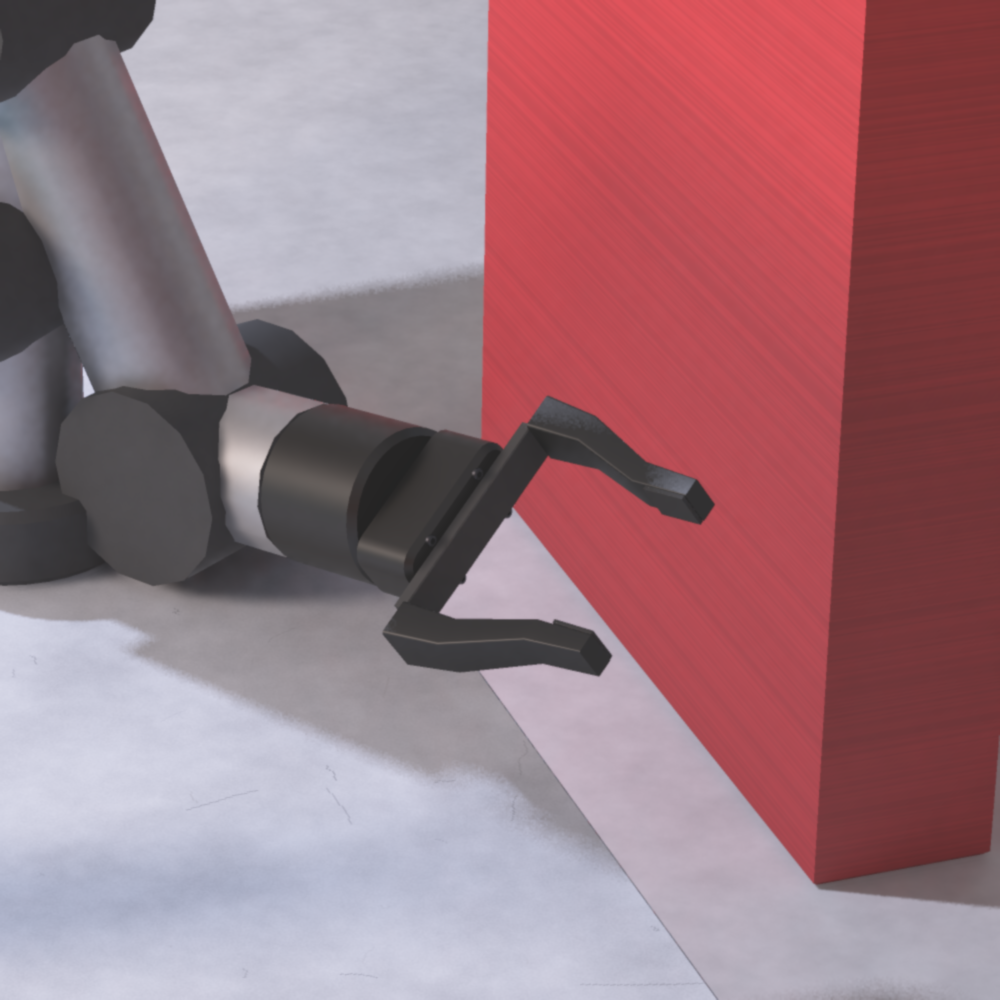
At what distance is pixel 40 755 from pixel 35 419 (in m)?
0.18

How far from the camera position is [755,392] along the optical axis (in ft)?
9.25

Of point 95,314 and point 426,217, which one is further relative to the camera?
point 426,217

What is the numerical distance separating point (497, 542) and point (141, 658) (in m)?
1.59

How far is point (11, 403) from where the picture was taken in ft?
5.75

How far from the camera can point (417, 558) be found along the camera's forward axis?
1650 mm

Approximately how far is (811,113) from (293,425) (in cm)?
102.2

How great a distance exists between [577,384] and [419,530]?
1508mm

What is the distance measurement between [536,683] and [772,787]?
10.48 inches

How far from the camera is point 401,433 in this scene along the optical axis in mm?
1679

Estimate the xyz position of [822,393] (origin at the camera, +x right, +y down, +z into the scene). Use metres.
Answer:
(0.209, -0.069, 2.711)

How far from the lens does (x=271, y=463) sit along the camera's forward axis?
5.577ft

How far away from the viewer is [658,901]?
9.288 feet

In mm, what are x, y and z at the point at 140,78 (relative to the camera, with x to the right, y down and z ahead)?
(-359, -420, 4178)

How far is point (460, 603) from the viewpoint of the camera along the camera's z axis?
3.21m

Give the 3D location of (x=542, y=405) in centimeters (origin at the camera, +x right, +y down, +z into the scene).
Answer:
(1.7, -3.8, 167.3)

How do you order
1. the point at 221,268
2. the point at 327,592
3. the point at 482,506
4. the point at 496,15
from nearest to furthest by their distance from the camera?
the point at 482,506 → the point at 327,592 → the point at 496,15 → the point at 221,268

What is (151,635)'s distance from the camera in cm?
173.3

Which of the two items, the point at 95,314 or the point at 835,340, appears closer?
the point at 95,314

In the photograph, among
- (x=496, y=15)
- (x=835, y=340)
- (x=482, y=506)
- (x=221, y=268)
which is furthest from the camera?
(x=221, y=268)

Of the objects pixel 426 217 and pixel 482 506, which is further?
pixel 426 217

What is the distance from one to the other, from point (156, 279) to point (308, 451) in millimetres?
99

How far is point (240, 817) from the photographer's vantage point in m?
1.60
